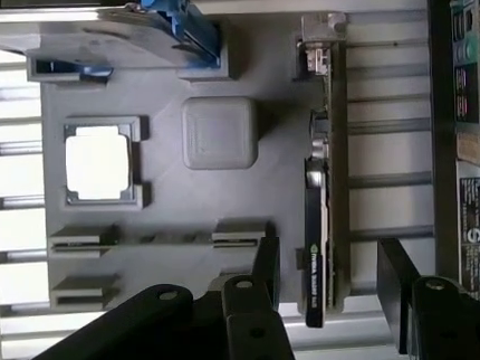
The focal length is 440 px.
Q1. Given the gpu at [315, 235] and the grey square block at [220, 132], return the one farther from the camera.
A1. Comparing the grey square block at [220, 132] and the gpu at [315, 235], the more distant object is the gpu.

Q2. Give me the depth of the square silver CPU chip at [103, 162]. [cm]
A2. From the viewpoint of this photo, the square silver CPU chip at [103, 162] is 29.6cm away.

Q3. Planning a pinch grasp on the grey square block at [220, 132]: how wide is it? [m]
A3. The span of the grey square block at [220, 132] from edge to edge is 0.030m.

